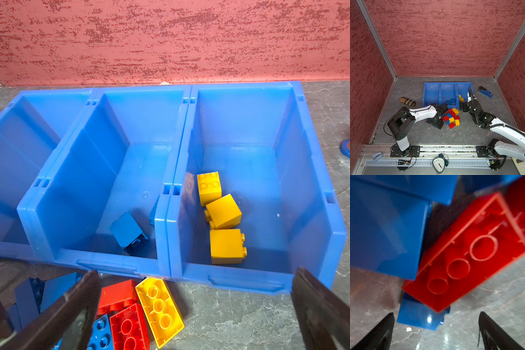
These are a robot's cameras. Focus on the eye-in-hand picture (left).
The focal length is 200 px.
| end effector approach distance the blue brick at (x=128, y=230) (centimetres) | 13.8 |
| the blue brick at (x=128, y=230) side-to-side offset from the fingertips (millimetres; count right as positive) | -88 |
